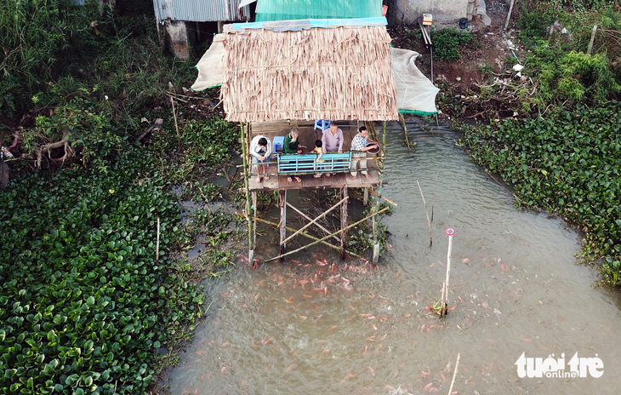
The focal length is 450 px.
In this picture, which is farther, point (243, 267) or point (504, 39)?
point (504, 39)

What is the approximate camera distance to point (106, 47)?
1480 cm

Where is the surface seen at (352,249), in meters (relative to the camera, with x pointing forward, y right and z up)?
(11.12, 1.04, -1.29)

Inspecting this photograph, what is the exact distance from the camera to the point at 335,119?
888 centimetres

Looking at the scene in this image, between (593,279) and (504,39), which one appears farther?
(504,39)

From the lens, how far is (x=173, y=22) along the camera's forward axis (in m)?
15.2

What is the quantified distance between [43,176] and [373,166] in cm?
864

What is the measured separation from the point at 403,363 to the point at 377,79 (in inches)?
221

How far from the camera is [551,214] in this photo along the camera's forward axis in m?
12.1

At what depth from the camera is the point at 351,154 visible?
30.9 ft

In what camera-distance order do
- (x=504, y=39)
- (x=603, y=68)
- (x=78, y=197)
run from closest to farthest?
(x=78, y=197) → (x=603, y=68) → (x=504, y=39)

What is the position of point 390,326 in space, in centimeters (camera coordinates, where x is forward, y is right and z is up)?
(945, 169, -271)

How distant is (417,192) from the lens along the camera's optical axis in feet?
42.0

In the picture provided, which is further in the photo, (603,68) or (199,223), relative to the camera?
(603,68)

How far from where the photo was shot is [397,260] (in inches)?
430

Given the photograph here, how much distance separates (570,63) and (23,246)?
53.5 feet

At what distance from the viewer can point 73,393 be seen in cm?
757

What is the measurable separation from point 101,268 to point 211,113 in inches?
275

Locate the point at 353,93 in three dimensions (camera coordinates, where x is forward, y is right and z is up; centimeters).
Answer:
(888, 85, 206)

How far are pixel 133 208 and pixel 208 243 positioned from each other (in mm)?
2101

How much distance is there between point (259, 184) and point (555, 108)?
10422mm

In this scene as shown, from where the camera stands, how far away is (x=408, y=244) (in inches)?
446

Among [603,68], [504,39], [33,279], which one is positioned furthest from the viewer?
[504,39]
